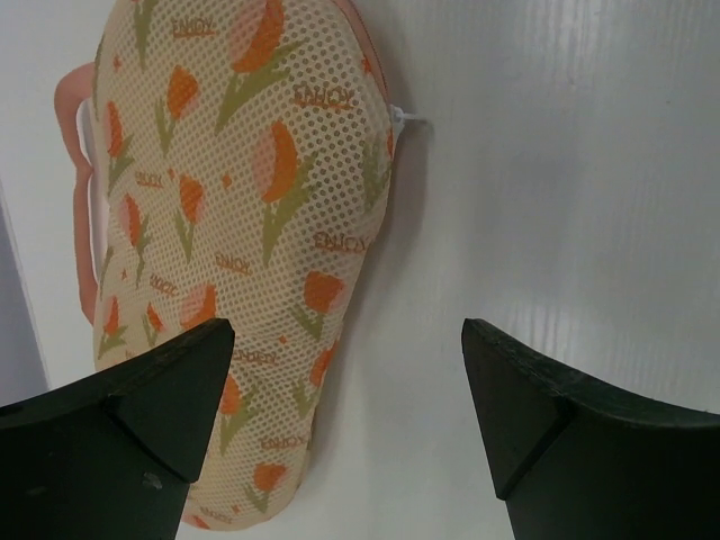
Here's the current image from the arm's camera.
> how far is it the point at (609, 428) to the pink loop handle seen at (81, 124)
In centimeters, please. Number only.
33.9
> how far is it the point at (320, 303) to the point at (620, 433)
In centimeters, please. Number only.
13.4
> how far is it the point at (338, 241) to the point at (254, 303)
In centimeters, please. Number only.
5.3
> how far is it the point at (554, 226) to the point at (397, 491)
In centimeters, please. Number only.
16.9
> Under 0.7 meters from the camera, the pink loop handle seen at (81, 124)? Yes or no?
Yes
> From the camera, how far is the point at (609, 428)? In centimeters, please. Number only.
6.2
